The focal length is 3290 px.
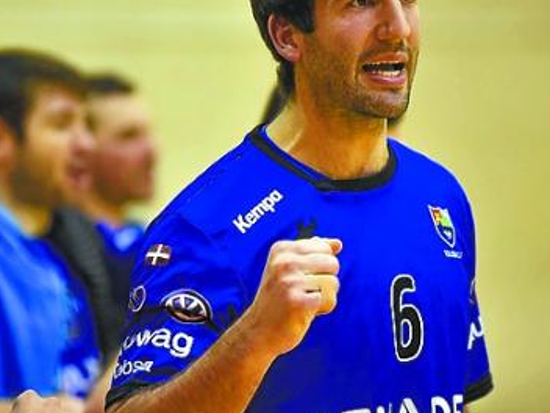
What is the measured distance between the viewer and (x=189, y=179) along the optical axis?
1598cm

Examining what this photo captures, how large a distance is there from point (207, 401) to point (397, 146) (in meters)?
1.48

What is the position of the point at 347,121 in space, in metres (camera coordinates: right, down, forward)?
(0.14, -0.17, 6.49)

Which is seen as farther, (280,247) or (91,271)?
(91,271)

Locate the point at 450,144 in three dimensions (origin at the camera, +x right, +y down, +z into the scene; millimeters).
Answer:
(843, -296, 15781)

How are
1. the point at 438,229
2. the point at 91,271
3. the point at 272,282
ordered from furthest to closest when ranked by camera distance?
the point at 91,271 → the point at 438,229 → the point at 272,282

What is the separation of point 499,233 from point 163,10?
6.46 feet

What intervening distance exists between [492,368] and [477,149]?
1.07 m

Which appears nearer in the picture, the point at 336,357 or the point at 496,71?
the point at 336,357

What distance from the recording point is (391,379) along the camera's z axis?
6.28m

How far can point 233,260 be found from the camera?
20.0 ft

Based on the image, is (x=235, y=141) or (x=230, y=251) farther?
(x=235, y=141)

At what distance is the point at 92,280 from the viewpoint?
11.5 meters

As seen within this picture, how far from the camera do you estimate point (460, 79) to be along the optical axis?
51.7 feet

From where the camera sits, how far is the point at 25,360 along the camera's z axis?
10.3 meters

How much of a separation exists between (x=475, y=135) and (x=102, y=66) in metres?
1.86

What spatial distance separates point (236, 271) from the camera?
6067 millimetres

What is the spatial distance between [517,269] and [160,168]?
1866 millimetres

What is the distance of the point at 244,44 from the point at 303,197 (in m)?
9.43

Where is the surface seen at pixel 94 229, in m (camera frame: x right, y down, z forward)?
(-0.67, 0.08, 12.23)

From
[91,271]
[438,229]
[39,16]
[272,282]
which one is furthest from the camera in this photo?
[39,16]

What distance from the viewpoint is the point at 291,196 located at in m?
6.34

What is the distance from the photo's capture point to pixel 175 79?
15.7m
